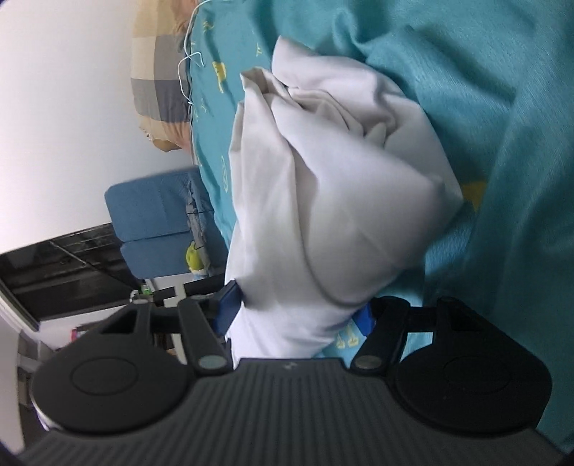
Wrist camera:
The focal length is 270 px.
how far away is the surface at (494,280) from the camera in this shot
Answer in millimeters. 78 mm
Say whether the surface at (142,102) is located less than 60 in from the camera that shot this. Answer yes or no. Yes
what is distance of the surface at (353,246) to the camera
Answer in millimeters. 94 mm
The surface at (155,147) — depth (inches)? 47.5 in
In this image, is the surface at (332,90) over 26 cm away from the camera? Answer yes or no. No
